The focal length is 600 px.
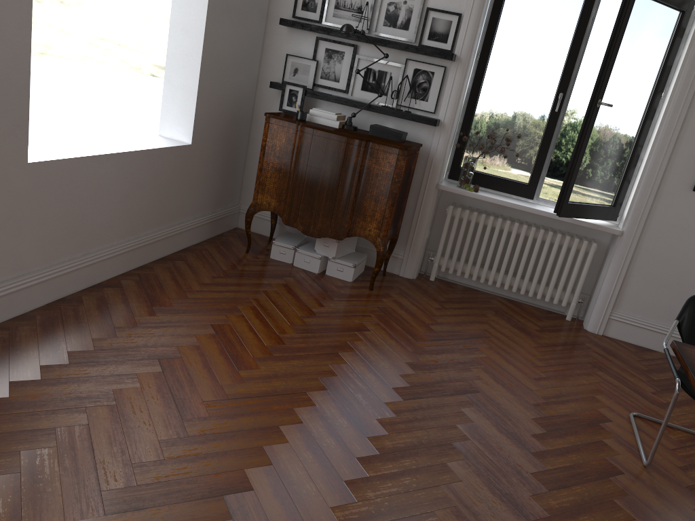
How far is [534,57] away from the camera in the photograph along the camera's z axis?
5.01 m

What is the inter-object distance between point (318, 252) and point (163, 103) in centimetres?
171

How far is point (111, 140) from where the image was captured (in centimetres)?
420

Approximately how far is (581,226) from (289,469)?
3.78 meters

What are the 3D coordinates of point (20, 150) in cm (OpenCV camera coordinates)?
(-170, -64, 313)

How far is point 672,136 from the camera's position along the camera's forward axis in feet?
15.1

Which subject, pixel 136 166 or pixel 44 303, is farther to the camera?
pixel 136 166

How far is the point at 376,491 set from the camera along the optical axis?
8.65 ft

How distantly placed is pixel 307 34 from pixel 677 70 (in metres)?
2.97

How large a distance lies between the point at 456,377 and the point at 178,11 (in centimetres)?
331

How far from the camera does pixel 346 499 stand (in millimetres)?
2549

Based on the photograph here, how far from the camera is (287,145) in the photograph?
4.87 metres

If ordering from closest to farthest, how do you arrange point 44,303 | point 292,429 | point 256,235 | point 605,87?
point 292,429 < point 44,303 < point 605,87 < point 256,235

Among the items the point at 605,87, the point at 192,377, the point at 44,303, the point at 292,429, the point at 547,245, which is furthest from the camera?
the point at 547,245

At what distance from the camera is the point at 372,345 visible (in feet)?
13.2

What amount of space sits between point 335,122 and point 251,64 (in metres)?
1.03

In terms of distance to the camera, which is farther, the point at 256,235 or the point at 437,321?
the point at 256,235

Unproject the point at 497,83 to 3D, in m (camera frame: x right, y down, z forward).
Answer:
(1.28, -1.63, 5.14)

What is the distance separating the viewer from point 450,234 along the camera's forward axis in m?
5.70

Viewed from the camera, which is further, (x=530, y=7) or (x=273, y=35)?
(x=273, y=35)

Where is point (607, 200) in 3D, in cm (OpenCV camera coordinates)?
(215, -61, 498)

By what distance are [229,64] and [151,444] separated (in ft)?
11.0

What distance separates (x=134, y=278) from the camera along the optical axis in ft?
14.0
